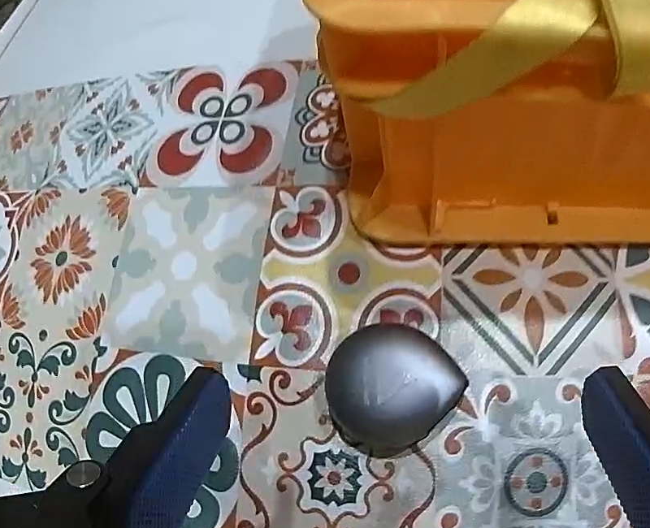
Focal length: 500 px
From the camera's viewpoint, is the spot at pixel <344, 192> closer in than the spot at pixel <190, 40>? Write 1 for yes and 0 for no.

1

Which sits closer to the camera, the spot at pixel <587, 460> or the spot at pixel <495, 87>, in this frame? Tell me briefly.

Pretty sure it's the spot at pixel <495, 87>.

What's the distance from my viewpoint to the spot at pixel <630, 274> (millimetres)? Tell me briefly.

I'd say 224 mm.

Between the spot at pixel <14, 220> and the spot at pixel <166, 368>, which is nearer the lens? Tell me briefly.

The spot at pixel <166, 368> is the nearer one.

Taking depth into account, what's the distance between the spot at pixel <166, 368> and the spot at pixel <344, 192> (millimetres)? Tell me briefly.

Around 133 mm, point to point.

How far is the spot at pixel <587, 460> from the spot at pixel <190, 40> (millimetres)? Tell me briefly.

Roughly 375 mm in a straight line.

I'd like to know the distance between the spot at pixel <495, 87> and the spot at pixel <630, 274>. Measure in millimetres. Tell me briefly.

Around 155 mm.

